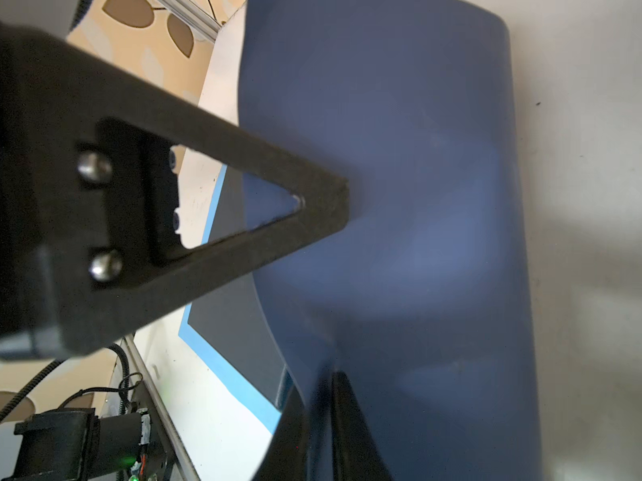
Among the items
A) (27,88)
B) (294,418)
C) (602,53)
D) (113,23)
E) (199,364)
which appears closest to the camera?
(27,88)

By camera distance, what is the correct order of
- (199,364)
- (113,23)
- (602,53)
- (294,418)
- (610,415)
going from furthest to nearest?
(113,23), (199,364), (602,53), (610,415), (294,418)

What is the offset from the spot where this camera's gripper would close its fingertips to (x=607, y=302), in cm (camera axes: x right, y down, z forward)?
(12.0, -2.4, 1.6)

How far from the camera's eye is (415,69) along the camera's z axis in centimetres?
9.0

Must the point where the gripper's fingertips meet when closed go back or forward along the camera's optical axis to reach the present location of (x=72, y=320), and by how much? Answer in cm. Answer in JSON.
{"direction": "back", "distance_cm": 3.6}

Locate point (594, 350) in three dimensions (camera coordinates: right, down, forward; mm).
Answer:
(113, 42, 112)

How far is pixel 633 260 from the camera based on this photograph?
10.8 centimetres

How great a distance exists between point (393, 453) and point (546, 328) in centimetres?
8.9

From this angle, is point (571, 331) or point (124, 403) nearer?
point (571, 331)

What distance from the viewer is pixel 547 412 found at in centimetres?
11.8

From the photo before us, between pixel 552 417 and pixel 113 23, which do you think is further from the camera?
pixel 113 23

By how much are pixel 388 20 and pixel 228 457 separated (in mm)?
348

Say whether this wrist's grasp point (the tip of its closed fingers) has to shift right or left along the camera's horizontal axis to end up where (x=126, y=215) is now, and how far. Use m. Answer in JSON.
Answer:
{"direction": "left", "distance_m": 0.049}

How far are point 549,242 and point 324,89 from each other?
0.407 feet

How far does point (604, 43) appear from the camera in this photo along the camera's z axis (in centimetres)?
12.6

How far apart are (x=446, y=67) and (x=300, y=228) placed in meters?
0.07

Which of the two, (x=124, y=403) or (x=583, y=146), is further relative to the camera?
(x=124, y=403)

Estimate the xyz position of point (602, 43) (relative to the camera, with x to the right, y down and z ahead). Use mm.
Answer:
(136, -89, 127)

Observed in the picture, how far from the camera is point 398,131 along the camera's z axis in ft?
0.29

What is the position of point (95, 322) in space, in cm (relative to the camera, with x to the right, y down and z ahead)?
(-5.2, 1.7, 6.2)

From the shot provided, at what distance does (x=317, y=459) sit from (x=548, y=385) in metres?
0.11

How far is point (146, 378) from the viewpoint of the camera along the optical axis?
1.558ft

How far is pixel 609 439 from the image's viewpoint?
0.344 ft

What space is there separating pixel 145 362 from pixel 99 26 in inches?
25.82

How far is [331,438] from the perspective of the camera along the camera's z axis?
0.08 m

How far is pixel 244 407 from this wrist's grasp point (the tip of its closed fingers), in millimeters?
220

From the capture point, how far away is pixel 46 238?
0.06 meters
